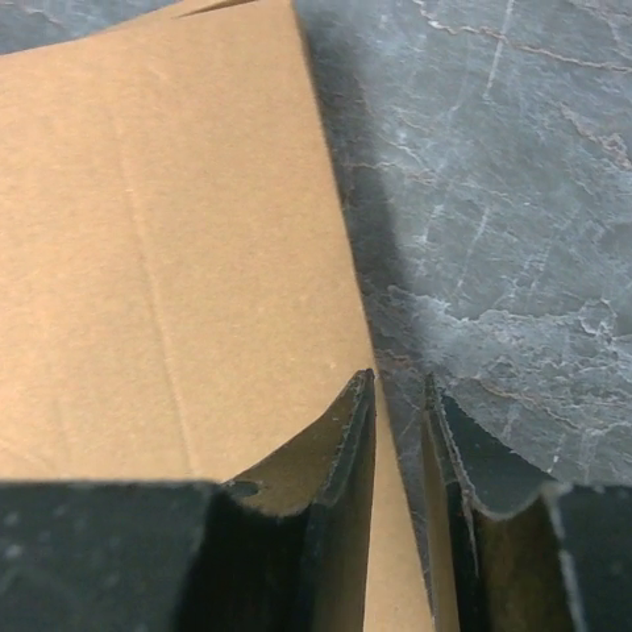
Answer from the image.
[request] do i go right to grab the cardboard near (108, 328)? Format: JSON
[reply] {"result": false}
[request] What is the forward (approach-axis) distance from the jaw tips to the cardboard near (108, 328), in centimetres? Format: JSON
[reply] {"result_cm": 1.7}
